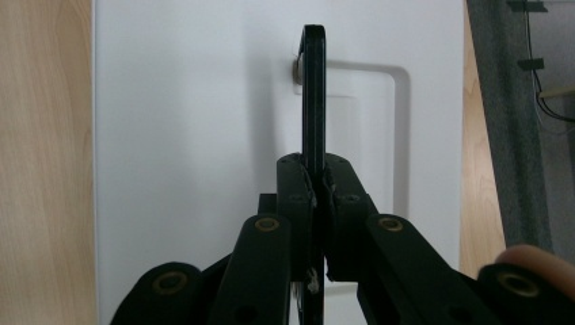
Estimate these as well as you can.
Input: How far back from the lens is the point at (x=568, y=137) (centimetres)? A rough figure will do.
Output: It's roughly 128 cm from the lens.
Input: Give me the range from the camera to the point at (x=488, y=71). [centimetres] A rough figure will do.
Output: Somewhere near 118 cm.
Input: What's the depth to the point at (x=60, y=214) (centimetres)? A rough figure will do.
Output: Looks like 27 cm.
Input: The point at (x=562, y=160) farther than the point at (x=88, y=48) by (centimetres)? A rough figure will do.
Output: Just about 99 cm.
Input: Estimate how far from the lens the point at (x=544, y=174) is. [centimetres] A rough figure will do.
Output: 124 cm, roughly.
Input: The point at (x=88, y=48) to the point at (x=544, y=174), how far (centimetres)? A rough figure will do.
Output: 161 cm
